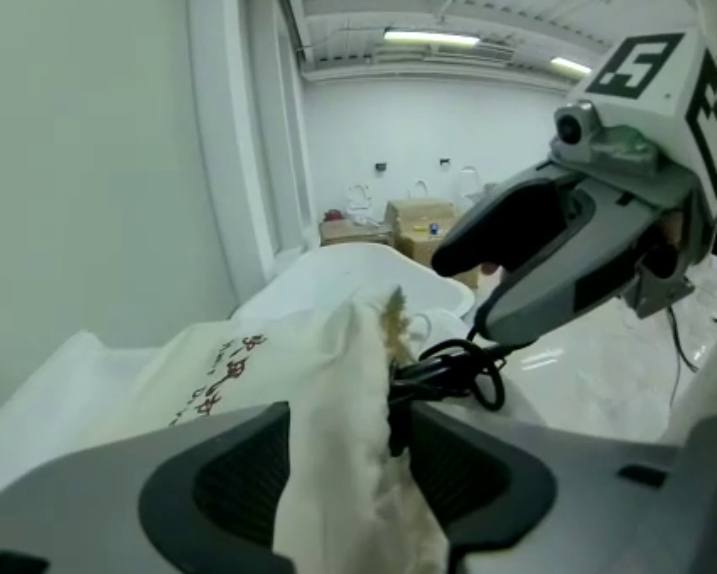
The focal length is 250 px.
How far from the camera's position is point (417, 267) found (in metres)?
1.123

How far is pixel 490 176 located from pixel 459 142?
2.765 ft

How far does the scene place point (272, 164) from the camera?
185.4 cm

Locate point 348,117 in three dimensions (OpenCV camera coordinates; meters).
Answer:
(-0.156, -2.800, 3.706)

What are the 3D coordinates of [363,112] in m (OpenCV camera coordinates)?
(0.096, -2.880, 3.678)

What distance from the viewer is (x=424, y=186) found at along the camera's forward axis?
411.9 centimetres

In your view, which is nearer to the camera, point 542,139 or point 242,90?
point 242,90

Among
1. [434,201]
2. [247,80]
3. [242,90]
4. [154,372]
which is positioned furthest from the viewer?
[434,201]

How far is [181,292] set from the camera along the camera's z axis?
0.683 metres

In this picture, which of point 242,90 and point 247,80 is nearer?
point 242,90

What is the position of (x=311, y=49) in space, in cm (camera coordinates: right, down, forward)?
(-62.5, -321.8, 263.5)

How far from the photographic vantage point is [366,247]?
1.678 metres

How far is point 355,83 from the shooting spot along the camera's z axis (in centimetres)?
346.6

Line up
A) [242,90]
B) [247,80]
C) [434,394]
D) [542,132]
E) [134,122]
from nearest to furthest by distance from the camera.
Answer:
[434,394], [134,122], [242,90], [247,80], [542,132]

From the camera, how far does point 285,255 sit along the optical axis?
1957 mm

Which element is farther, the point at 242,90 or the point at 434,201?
the point at 434,201

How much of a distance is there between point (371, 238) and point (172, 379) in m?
1.714

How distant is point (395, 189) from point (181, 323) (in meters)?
4.179

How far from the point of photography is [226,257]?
103.2cm

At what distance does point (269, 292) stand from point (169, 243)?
1.413ft

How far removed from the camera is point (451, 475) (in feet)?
0.223

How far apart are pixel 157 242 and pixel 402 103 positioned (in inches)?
173.09

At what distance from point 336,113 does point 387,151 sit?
1.051 meters
